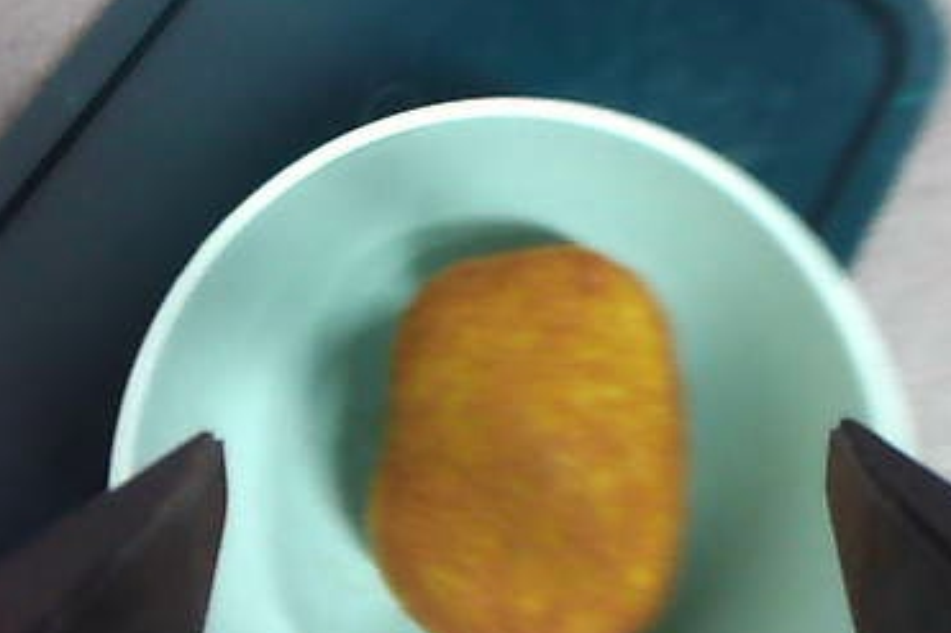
- After flipping this image so left swaps with right, is the mint-green bowl near (247, 411) on the right or left?
= right
- Measuring x from the photo's centre, increasing to the left, is the mint-green bowl near (247, 411)'s horizontal error positive or negative?
= positive
